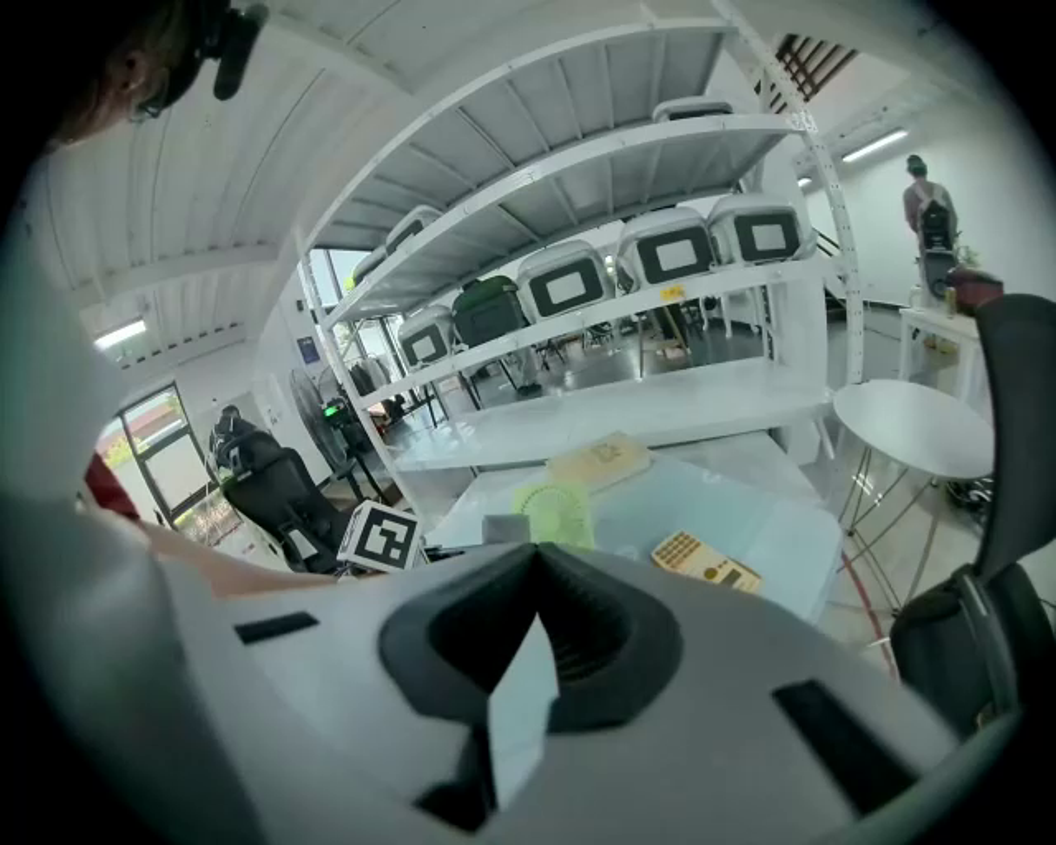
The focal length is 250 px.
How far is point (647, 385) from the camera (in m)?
1.137
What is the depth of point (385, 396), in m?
0.995
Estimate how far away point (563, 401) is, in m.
1.288
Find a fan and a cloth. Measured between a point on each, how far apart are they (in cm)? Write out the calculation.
Fan: pixel (556, 510), depth ≈ 40.3 cm
Cloth: pixel (507, 528), depth ≈ 34.7 cm
Offset across the image ≈ 7.5 cm
Depth offset = 40.3 - 34.7 = 5.6 cm
Distance = sqrt(offset across the image^2 + depth offset^2) = sqrt(7.5^2 + 5.6^2) = 9.4 cm
